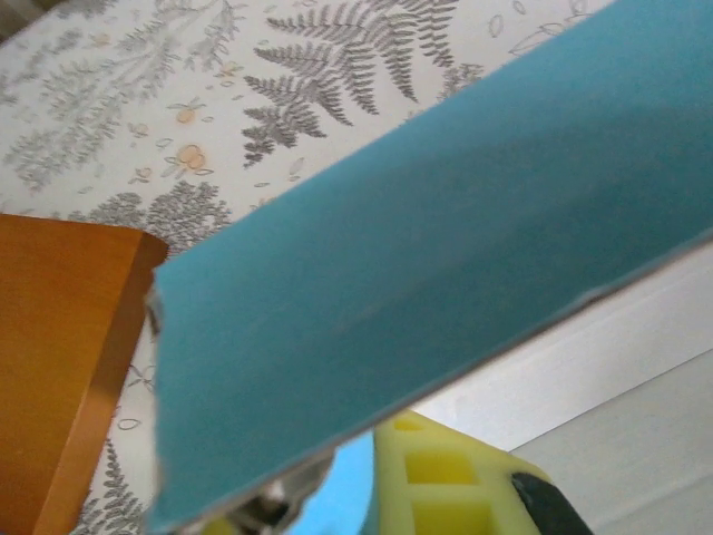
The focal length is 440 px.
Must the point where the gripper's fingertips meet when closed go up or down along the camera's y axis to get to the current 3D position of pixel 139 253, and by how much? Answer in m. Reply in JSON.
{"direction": "up", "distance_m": 0.041}

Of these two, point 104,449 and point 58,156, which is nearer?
point 104,449

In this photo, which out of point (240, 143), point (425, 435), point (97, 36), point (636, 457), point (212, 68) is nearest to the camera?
point (425, 435)

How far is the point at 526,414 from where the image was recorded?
14.2cm

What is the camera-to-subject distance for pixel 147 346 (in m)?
0.185

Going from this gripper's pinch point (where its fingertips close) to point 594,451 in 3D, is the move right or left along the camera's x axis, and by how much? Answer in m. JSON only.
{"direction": "right", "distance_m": 0.071}

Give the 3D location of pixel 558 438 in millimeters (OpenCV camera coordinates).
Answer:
(63, 54, 137)

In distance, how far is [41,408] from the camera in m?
0.167

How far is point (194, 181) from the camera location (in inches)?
8.18

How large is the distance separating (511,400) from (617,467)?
0.114 ft

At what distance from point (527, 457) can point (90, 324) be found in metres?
0.170

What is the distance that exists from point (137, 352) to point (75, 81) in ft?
0.581

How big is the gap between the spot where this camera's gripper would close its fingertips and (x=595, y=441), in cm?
8.4

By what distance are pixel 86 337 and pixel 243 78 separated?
14.3 cm

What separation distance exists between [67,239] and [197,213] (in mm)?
57

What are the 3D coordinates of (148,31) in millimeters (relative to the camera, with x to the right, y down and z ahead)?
(-124, -139, 252)

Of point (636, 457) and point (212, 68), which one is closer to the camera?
point (636, 457)

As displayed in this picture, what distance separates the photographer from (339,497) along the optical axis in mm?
59

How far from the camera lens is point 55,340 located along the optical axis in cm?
17.6

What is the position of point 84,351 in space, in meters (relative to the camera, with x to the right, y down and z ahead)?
(-0.110, 0.033, 0.171)

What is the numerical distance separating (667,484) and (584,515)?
0.026 m

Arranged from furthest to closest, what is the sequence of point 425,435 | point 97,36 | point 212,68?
1. point 97,36
2. point 212,68
3. point 425,435

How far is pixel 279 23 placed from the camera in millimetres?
228

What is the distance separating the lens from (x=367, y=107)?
7.74 inches

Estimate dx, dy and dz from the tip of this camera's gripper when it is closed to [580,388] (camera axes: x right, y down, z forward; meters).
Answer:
(0.070, 0.005, 0.046)

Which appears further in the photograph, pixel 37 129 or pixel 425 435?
pixel 37 129

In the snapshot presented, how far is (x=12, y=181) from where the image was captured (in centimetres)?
23.9
